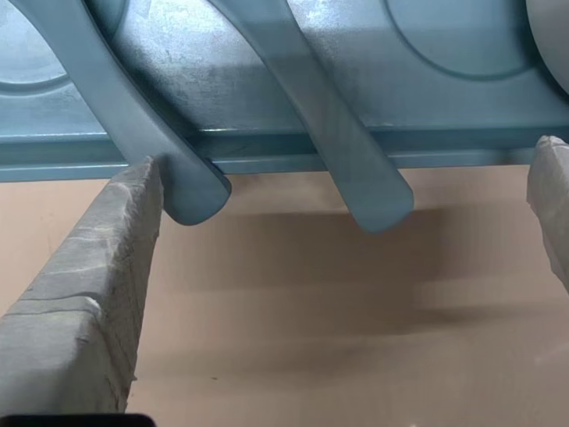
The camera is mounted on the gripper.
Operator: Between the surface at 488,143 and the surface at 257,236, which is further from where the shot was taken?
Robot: The surface at 257,236
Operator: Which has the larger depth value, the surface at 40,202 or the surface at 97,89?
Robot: The surface at 40,202
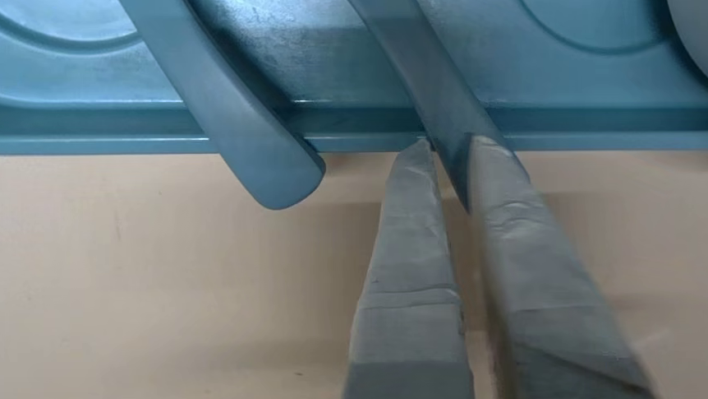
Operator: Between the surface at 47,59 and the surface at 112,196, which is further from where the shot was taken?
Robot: The surface at 112,196
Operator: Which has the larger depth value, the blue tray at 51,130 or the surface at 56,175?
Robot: The surface at 56,175
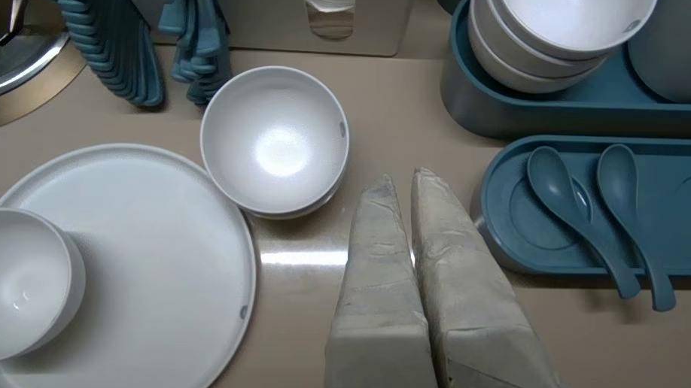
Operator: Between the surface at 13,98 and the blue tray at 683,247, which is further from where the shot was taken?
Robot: The surface at 13,98
